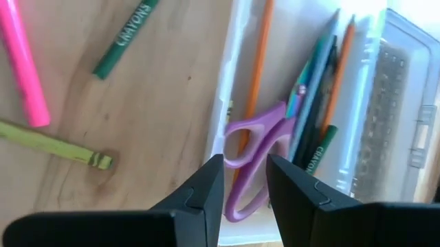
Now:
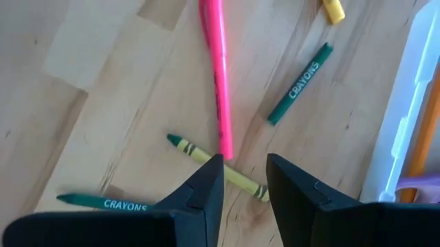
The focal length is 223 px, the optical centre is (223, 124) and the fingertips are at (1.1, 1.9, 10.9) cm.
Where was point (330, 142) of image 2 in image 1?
[173, 94]
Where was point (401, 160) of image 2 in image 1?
[229, 102]
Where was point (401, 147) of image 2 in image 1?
[228, 89]
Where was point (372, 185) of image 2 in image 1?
[213, 131]
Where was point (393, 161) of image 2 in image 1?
[222, 104]
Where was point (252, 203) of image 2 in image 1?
[90, 174]
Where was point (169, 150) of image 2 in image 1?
out of view
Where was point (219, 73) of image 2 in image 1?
[3, 12]
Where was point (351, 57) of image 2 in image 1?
[186, 2]
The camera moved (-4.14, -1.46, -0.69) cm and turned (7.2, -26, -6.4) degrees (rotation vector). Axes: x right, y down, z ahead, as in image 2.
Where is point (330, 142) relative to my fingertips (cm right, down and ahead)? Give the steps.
Same point in image 1: (173, 94)
Lens distortion: small
Without the rotation = (173, 94) rotated by (-7.2, 26, 6.4) degrees = (278, 123)
Parallax in x = 278 - 330 = -52 px
Pixels from centre = 278 - 223 = 55 px
Depth = (focal length * move right - pixels from centre * move ahead) / parallax = (223 * (-4.14) - 55 * (-0.69)) / (-52) = (-923.22 - (-37.95)) / (-52) = -885.27 / (-52) = 17.0 cm
Right of the camera = (x - centre x) * depth / focal length = (330 - 223) * 17.0 / 223 = 8.2 cm
Down from the camera = (y - centre y) * depth / focal length = (142 - 124) * 17.0 / 223 = 1.4 cm
From the fingertips = (right, down, depth) - fingertips = (8.2, 1.4, 17.0) - (1.1, 1.9, 10.9) = (7.1, -0.5, 6.1) cm
Between the fingers? no
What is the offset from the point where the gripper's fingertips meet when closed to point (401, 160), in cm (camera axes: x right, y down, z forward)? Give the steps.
Same point in image 1: (229, 102)
Lens distortion: small
Without the rotation = (229, 102) rotated by (-7.2, 26, 6.4) degrees = (340, 137)
Parallax in x = 340 - 401 = -61 px
Pixels from centre = 340 - 223 = 117 px
Depth = (focal length * move right - pixels from centre * move ahead) / parallax = (223 * (-4.14) - 117 * (-0.69)) / (-61) = (-923.22 - (-80.73)) / (-61) = -842.49 / (-61) = 13.8 cm
Right of the camera ~ 11.2 cm
Down from the camera ~ 2.3 cm
From the fingertips = (right, down, depth) - fingertips = (11.2, 2.3, 13.8) - (1.1, 1.9, 10.9) = (10.1, 0.4, 2.9) cm
Between the fingers? no
